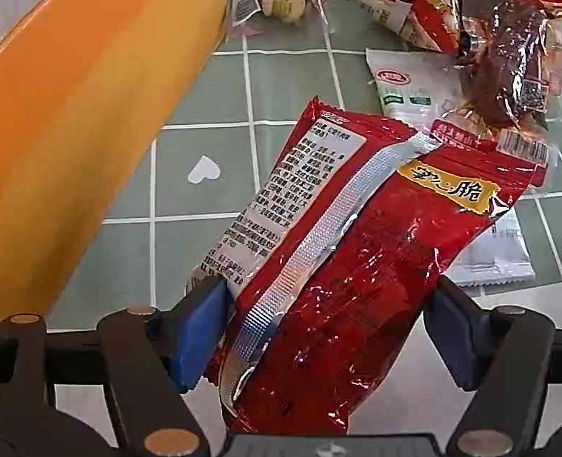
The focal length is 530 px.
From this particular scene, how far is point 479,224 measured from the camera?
137 mm

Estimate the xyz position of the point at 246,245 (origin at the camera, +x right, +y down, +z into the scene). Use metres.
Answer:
(-0.010, 0.005, 0.148)

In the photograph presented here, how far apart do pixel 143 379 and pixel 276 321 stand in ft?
0.197

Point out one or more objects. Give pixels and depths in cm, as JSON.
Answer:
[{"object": "red snack bag", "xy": [364, 242], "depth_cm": 13.9}, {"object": "orange box", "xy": [57, 128], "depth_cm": 15.8}]

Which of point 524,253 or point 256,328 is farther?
point 524,253

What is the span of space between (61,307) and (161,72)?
108 mm

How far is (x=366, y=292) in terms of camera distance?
134 mm

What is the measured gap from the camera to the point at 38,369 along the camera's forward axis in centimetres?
7.9

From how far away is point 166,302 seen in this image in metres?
0.212

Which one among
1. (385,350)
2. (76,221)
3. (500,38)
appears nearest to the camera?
(385,350)

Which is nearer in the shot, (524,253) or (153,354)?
(153,354)

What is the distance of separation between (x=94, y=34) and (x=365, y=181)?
97 millimetres

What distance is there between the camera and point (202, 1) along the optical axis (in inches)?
8.91

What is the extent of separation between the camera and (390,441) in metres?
0.064

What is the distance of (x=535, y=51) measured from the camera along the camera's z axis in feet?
0.792

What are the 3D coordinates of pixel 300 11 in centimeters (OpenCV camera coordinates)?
(1.0, -11.7, 27.3)

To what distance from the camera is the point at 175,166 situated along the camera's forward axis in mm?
241

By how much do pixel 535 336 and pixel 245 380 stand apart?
7.8 cm
